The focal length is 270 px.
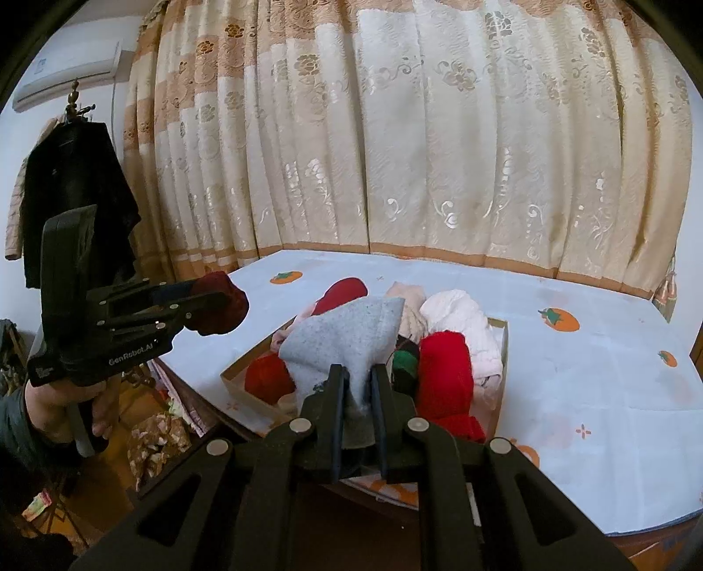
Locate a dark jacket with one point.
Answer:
[75,198]

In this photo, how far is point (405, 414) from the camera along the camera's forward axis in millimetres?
82

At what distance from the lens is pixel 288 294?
560mm

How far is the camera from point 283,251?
0.895 m

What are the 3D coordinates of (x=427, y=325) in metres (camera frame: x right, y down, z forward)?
(0.095, 0.030, 0.344)

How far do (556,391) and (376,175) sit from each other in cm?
59.6

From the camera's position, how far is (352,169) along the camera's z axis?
642mm

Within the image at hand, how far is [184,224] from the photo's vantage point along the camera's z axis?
109.3cm

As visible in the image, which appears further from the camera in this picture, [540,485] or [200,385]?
[200,385]

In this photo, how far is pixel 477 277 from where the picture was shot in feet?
1.819

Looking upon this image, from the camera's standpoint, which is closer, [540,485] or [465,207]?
[540,485]

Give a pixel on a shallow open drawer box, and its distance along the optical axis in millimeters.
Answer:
(504, 338), 333 millimeters

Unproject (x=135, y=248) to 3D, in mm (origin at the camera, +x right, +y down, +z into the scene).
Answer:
(-1332, -330, 1216)

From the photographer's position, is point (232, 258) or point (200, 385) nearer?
point (200, 385)

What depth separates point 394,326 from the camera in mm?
119

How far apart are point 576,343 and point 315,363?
40.0 centimetres

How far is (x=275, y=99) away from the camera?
591 mm

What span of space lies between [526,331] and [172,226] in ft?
5.102

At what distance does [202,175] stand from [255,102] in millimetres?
378

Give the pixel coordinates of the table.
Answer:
(593, 395)

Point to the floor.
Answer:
[126,411]
